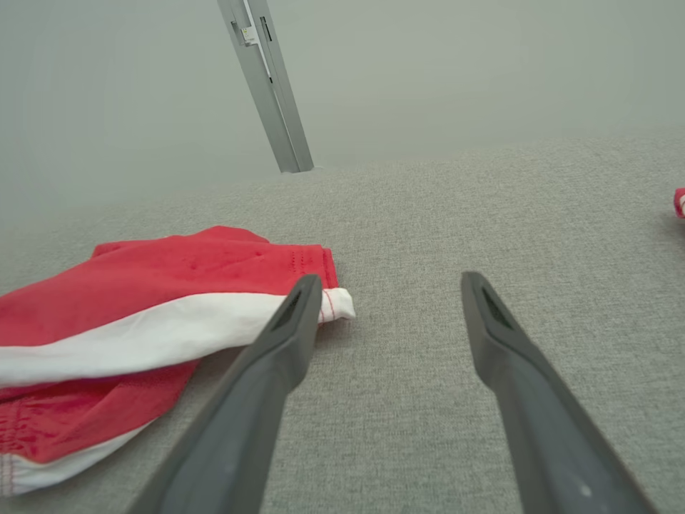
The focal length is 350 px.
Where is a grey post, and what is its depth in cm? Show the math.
Position in the image: (267, 86)
Edge pixels: (249, 90), (287, 76)
Apparent size = sqrt((287 - 249)^2 + (90 - 76)^2) = 40 px
Physical size: about 7.4 cm
Distance = focal length * physical size / apparent size = 350 * 7.4 / 40 = 64.8 cm
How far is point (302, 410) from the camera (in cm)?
16.5
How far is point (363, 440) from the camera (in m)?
0.151
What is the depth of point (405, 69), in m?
0.588
